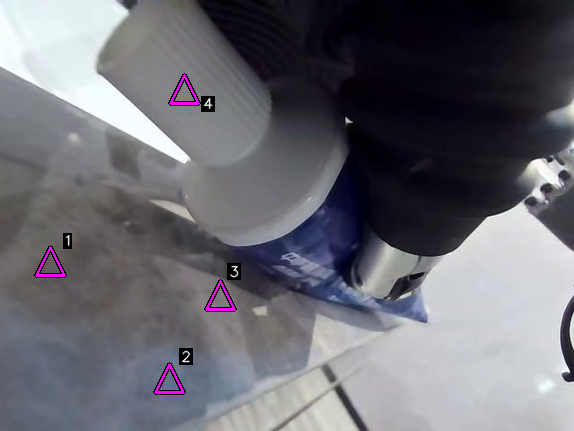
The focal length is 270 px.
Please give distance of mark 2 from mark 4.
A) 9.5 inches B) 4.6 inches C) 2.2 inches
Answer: C)
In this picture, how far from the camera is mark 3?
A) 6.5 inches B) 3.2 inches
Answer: B)
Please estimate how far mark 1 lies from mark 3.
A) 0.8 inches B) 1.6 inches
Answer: B)
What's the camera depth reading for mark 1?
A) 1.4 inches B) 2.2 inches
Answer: B)
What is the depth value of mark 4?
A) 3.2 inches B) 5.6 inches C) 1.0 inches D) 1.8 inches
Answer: D)
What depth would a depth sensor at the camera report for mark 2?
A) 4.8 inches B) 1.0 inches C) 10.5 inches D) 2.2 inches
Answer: D)
